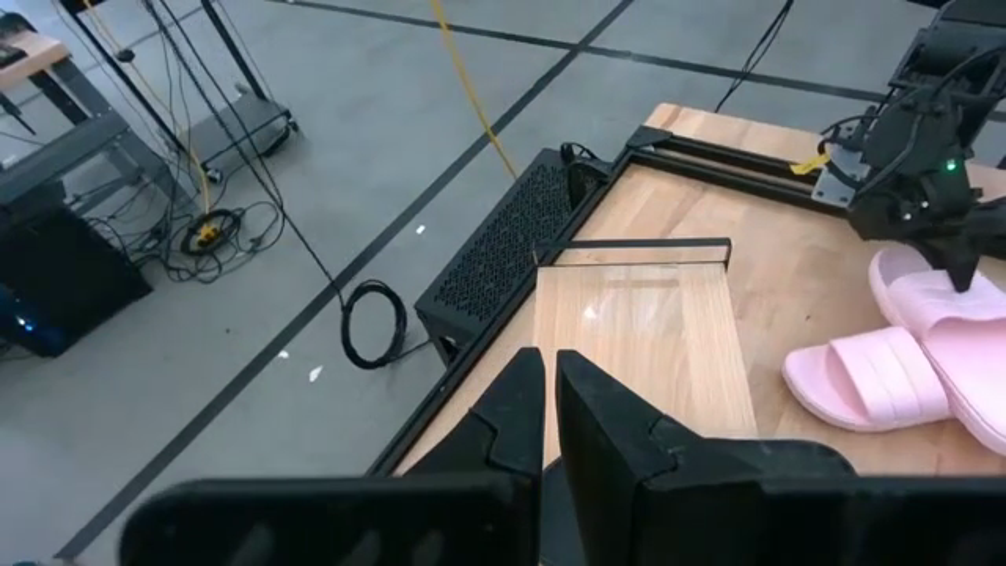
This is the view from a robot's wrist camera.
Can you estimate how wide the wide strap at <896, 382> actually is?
7.6 cm
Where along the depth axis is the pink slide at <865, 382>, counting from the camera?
The pink slide at <865, 382> sits about 50.7 cm away.
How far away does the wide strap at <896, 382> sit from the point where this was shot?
49.9 cm, roughly.
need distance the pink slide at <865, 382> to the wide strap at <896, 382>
Around 2.7 cm.
